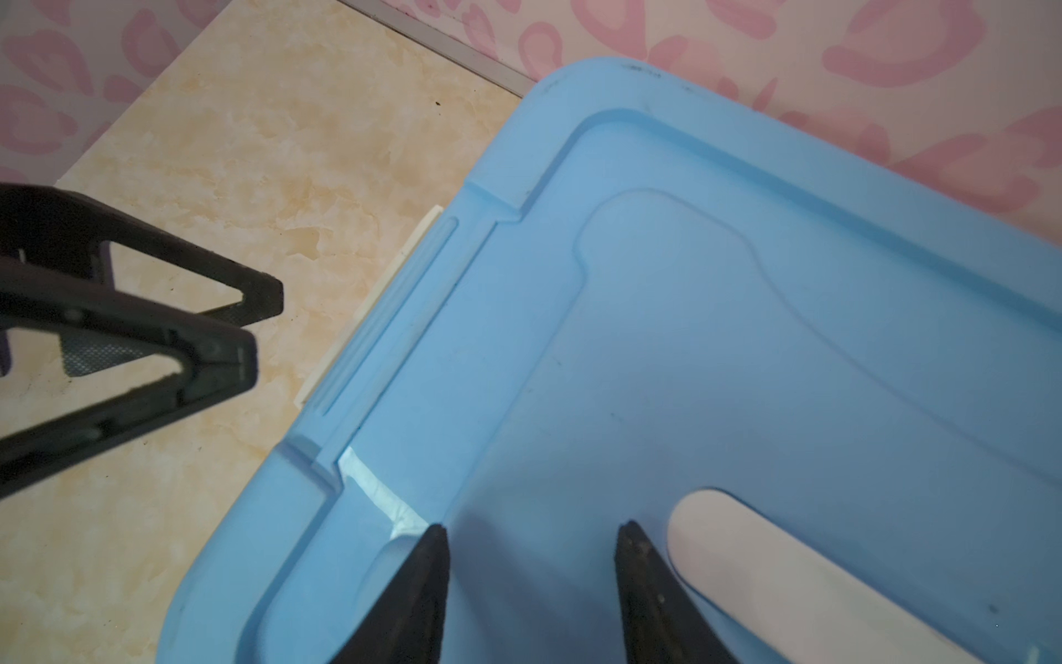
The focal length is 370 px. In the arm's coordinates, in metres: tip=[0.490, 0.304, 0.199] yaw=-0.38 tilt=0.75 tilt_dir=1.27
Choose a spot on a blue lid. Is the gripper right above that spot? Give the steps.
Blue lid: at (683, 302)
Spot straight below the gripper: (526, 539)
Gap right in the picture ≈ 0.048 m
Gap up in the picture ≈ 0.062 m
Picture right, in the arm's axes = (cos(yaw), sin(yaw)) = (cos(-0.38), sin(-0.38)) = (0.929, -0.371)
Picture up, in the arm's axes = (-sin(yaw), cos(yaw)) = (0.371, 0.929)
Move = gap right × picture right + gap up × picture up = 0.048 × (0.929, -0.371) + 0.062 × (0.371, 0.929) = (0.068, 0.040) m
Target = tip + move = (0.490, 0.304) + (0.068, 0.040) = (0.558, 0.344) m
Length of the move = √(0.068² + 0.040²) = 0.079 m
Lined up (within 0.02 m)? 0.079 ≥ 0.02, so no
